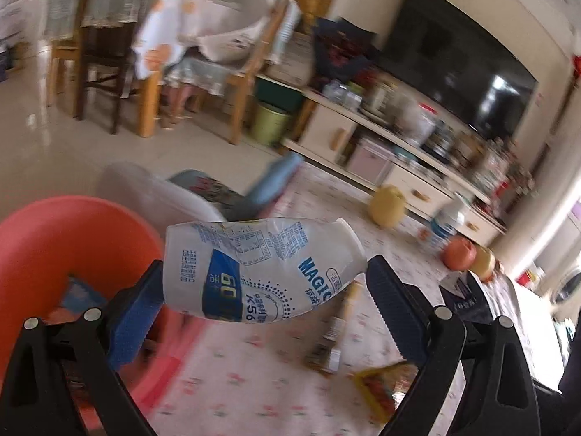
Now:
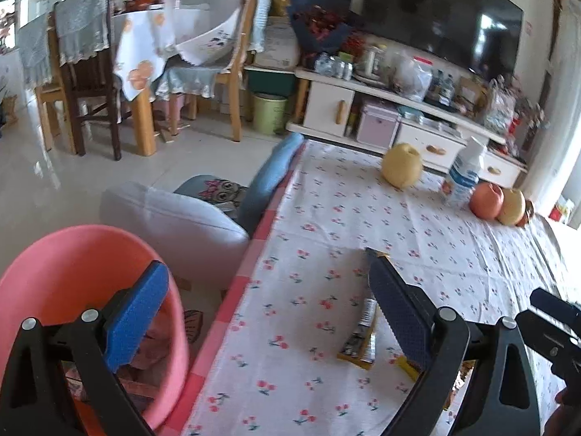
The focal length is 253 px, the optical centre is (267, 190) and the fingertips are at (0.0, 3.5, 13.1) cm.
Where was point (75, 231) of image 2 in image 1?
[79, 201]
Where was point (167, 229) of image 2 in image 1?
[163, 218]
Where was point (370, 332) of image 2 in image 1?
[334, 347]
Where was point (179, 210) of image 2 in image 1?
[180, 203]
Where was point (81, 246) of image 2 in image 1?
[81, 217]
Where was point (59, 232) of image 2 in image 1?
[60, 198]
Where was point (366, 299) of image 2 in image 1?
[333, 317]
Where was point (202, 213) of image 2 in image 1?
[199, 210]
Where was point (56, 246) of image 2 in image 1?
[55, 211]
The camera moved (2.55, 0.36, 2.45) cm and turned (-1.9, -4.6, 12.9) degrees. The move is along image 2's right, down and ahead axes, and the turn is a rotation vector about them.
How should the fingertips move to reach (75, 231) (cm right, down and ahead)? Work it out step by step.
Match in image 1: (79, 201)
Lens distortion: too large to triangulate
Depth ≈ 19.7 cm
Right of the camera ≈ -19.3 cm
Down from the camera ≈ 4.1 cm
Offset = (right, down, depth) − fingertips = (-19.3, 4.1, 19.7) − (0.0, 3.5, 13.1) = (-19.3, 0.6, 6.6) cm
Would the fingertips close on that exact spot? no
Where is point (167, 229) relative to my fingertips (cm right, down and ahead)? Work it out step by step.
Match in image 1: (163, 218)
Lens distortion: small
Corrected for the turn = (163, 218) rotated by (1.9, 4.6, -12.9) degrees = (194, 228)
Disparity in x = 194 − 167 = 27 px
Pixels from centre = 194 − 267 = -73 px
Depth = (focal length × move right − pixels from centre × move ahead) ÷ disparity = (253 × 2.55 − (-73) × 2.45) ÷ 27 = (645.15 − (-178.85)) ÷ 27 = 824 ÷ 27 = 30.5 cm
Right of the camera ≈ -13.0 cm
Down from the camera ≈ 4.9 cm
Offset = (right, down, depth) − fingertips = (-13.0, 4.9, 30.5) − (0.0, 3.5, 13.1) = (-13.0, 1.4, 17.4) cm
Would the fingertips close on that exact spot? no
